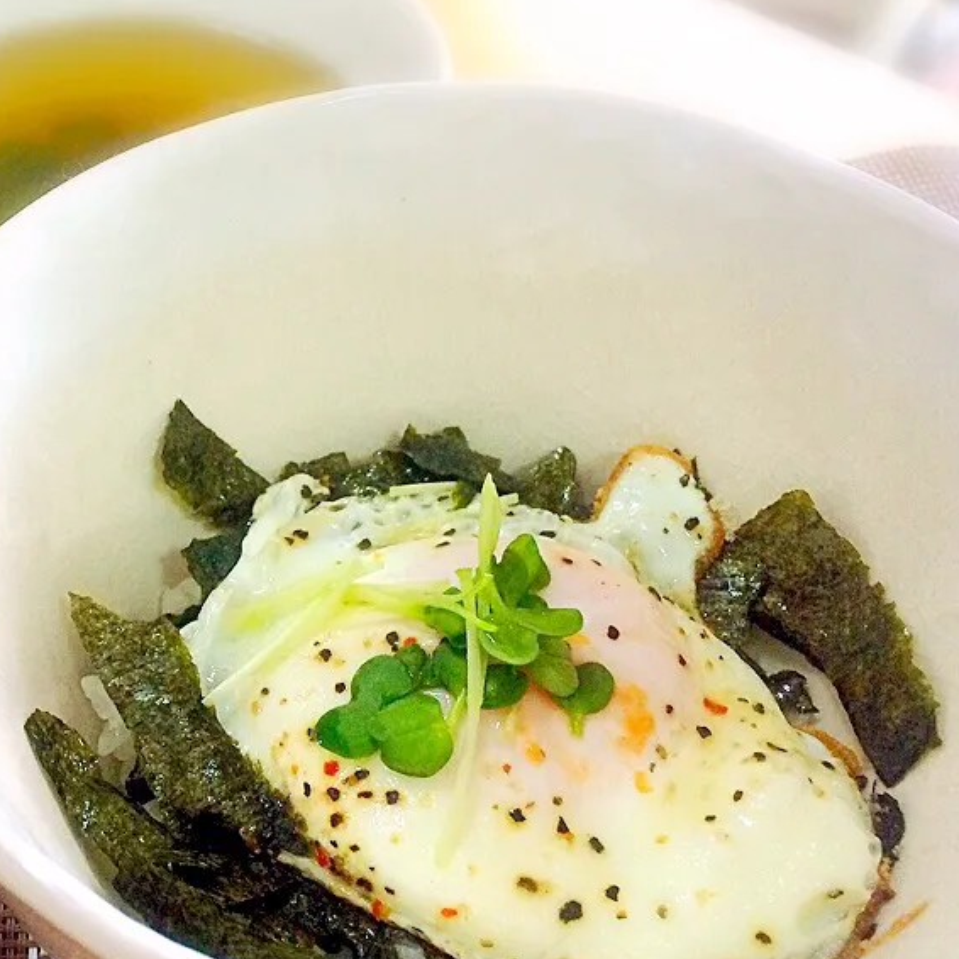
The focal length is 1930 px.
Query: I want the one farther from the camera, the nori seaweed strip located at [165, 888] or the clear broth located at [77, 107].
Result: the clear broth
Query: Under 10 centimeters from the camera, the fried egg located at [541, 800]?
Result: no
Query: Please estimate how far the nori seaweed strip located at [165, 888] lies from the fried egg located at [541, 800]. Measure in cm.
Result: approx. 5.1 centimeters
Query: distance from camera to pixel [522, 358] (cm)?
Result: approx. 30.4 centimeters
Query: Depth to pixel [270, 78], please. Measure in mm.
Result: approx. 412 millimeters
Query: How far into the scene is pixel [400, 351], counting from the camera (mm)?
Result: approx. 305 millimeters
